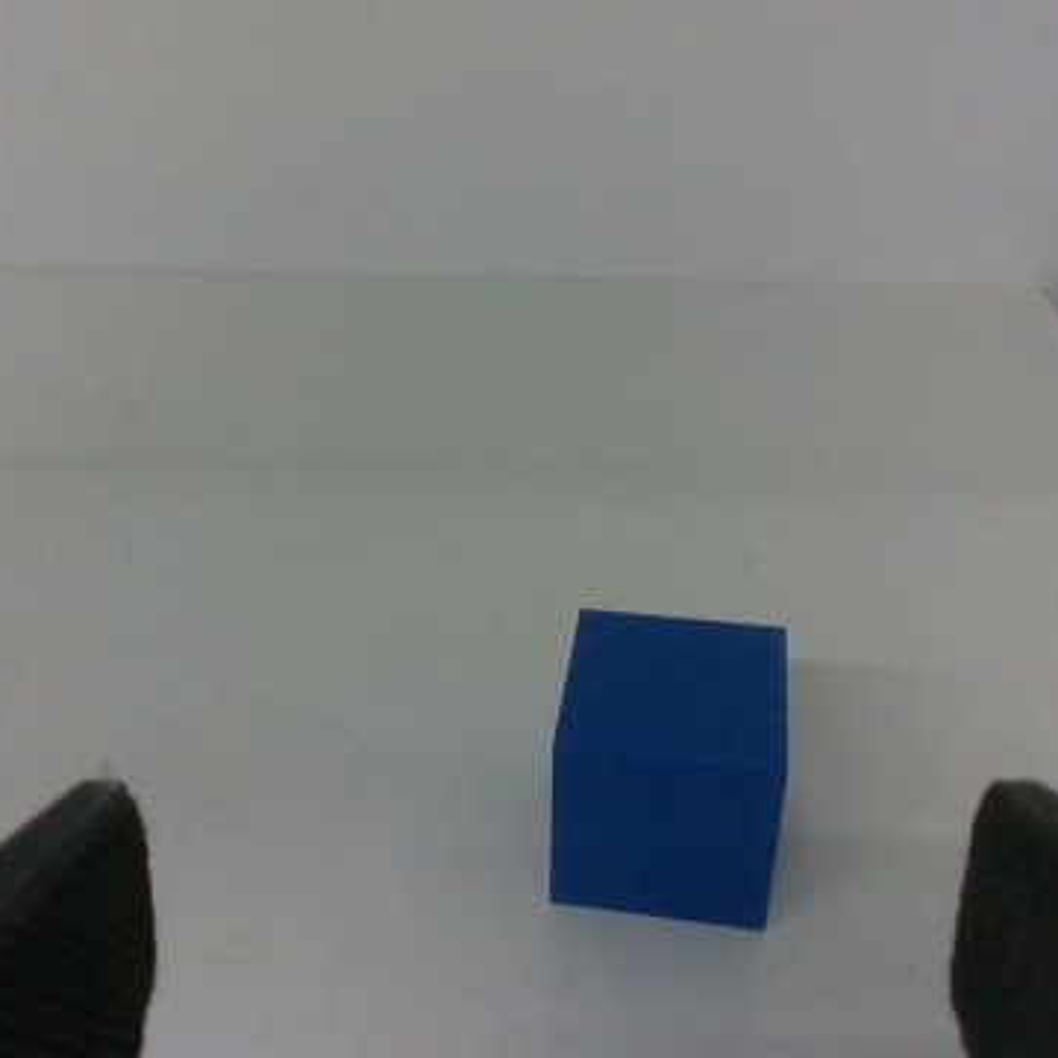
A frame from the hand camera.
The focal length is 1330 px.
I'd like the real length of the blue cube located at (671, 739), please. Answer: At its longest, the blue cube located at (671, 739) measures roughly 0.068 metres.
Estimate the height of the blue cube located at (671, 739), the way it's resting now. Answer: The blue cube located at (671, 739) rises 0.057 metres from the tabletop.
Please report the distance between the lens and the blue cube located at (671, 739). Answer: The estimated depth of the blue cube located at (671, 739) from the camera is 0.281 metres.
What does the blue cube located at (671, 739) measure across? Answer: To fit around the blue cube located at (671, 739), the fingers should spread 0.048 metres.
